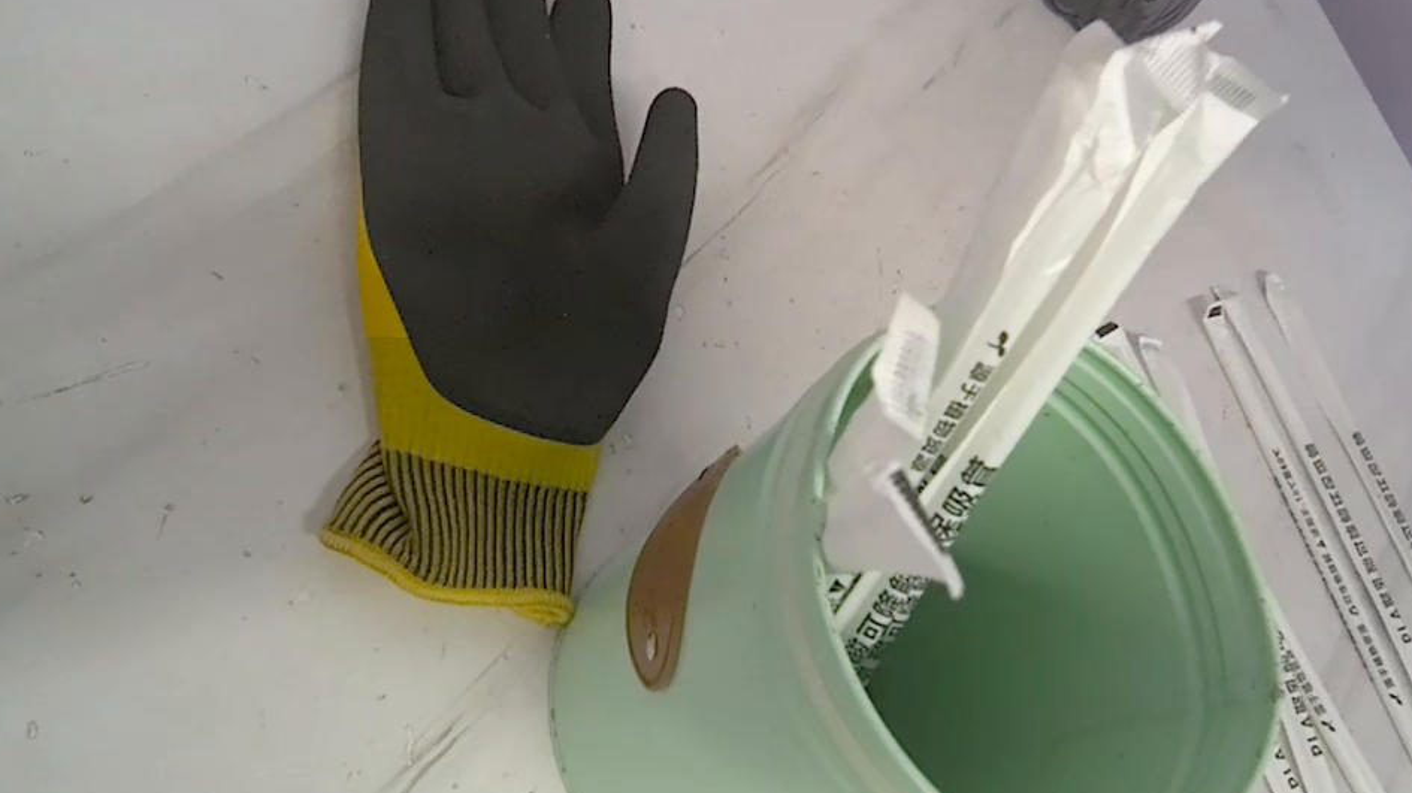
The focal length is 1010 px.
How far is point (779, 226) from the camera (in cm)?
40.2
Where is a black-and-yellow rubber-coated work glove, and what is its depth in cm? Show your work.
Pixel: (519, 256)
Edge pixels: (360, 256), (672, 282)
Apparent span = √((672 - 360)² + (282 - 256)²) = 313 px
Real span ≈ 9.9 cm
Distance from the camera = focal length × real span / apparent span = 1010 × 9.9 / 313 = 31.9 cm
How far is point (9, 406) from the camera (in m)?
0.271
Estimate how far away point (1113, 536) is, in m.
0.235
